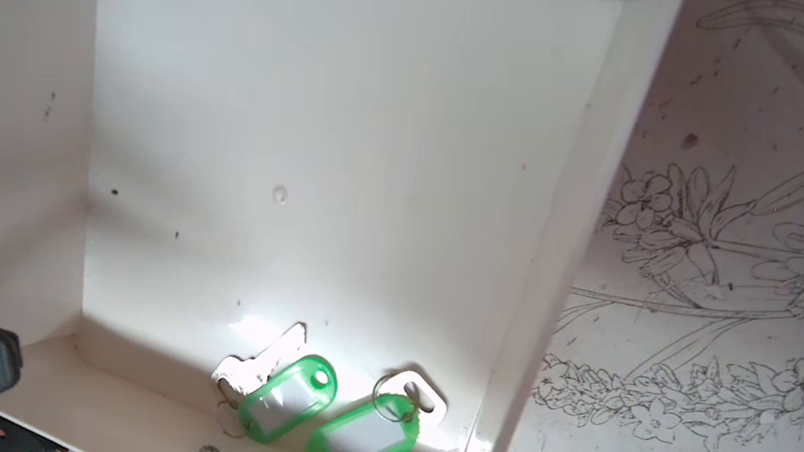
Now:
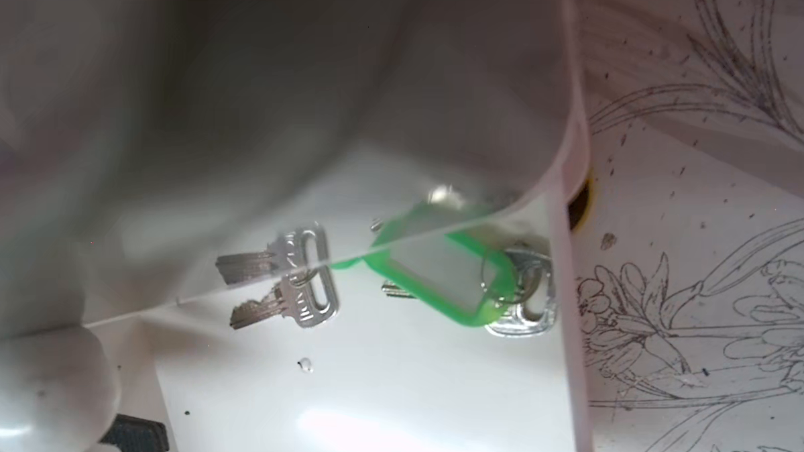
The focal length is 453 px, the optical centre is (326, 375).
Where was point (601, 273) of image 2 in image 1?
[673, 172]
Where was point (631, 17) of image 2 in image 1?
out of view
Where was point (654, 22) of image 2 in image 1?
out of view
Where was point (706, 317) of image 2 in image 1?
[748, 235]
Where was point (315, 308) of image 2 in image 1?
moved
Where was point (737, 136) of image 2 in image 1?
out of view
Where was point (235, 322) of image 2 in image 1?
moved
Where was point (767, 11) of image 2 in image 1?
out of view
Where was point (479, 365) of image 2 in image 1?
moved
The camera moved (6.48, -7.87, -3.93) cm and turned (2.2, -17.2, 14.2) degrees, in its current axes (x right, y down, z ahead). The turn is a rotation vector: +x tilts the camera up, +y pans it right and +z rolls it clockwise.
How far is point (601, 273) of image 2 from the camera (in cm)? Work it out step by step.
In image 1: (673, 172)
Lens distortion: small, but non-square pixels can throw off triangulation
Depth by eye ≈ 19.1 cm
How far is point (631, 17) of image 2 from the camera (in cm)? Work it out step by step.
In image 1: out of view, so can't triangulate
Depth by eye ≈ 16.7 cm
